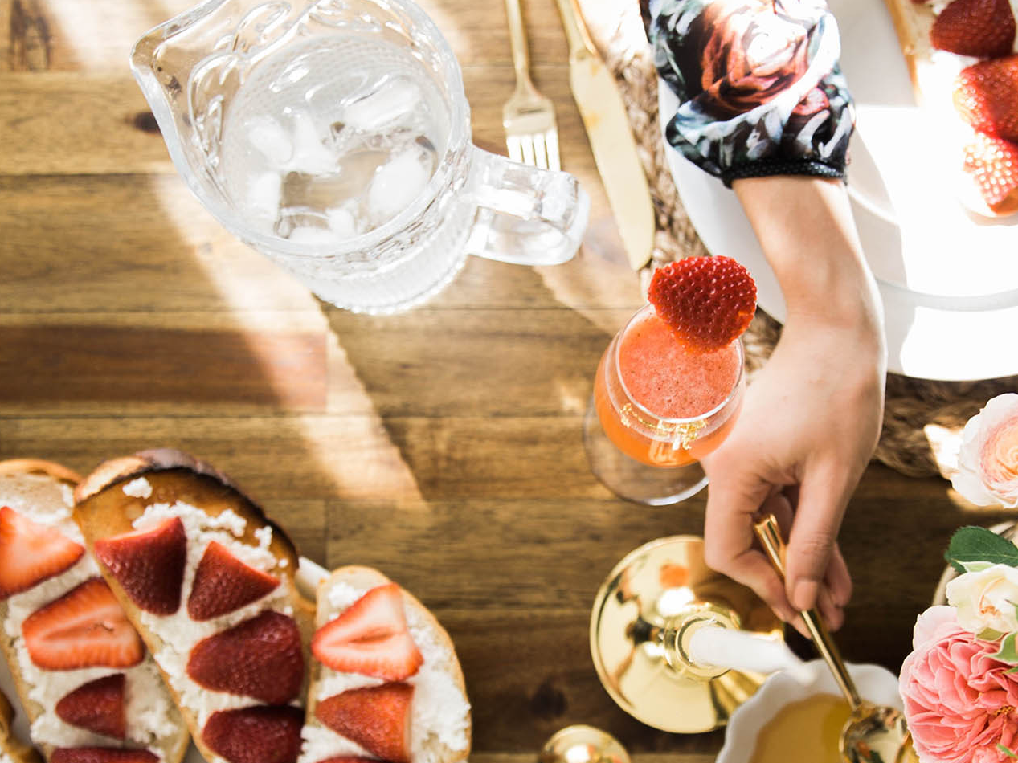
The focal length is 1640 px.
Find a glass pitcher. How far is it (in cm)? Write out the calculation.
Pixel: (343, 137)
Opposite edges: (161, 25), (556, 263)
Size in the image = sqrt((556 - 161)**2 + (263 - 25)**2) = 461 px
Physical size ~ 22.2 cm
Depth = focal length * physical size / size in the image = 1640 * 22.2 / 461 = 79.0 cm
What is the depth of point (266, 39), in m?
0.788
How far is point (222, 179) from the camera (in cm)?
77.5
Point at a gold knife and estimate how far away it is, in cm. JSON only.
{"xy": [593, 83], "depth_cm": 81.0}
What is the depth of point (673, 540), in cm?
80.8
